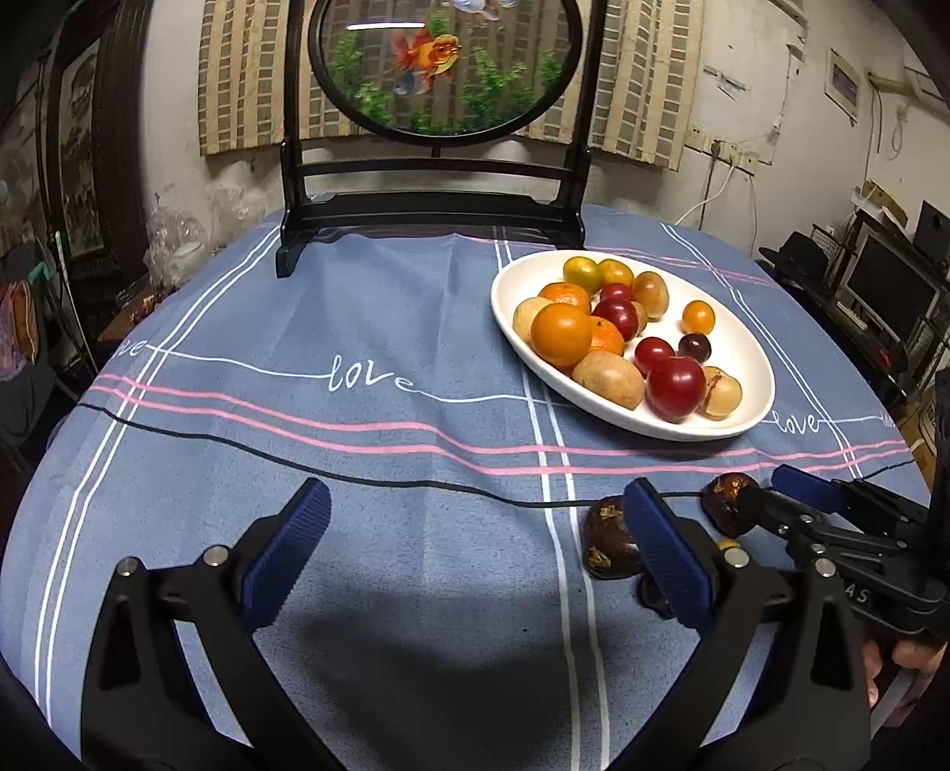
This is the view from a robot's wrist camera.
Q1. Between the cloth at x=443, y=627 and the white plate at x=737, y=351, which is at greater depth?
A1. I'd go with the white plate.

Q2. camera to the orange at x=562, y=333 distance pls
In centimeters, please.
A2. 20.2 centimeters from the camera.

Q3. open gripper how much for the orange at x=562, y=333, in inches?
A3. Maybe 1.4 inches.

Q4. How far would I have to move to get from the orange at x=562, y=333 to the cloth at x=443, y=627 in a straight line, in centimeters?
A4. Straight line: 16.4 centimeters.

